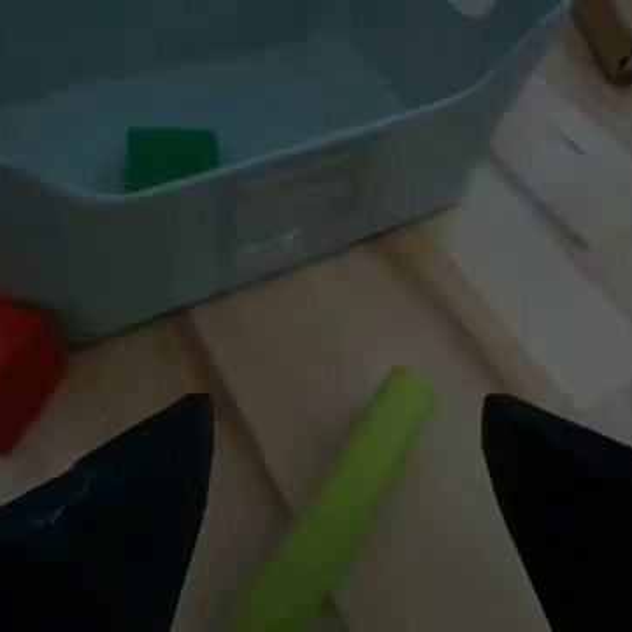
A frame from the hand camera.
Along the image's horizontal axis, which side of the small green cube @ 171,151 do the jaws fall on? right
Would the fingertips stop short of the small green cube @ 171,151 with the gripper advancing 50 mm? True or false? True
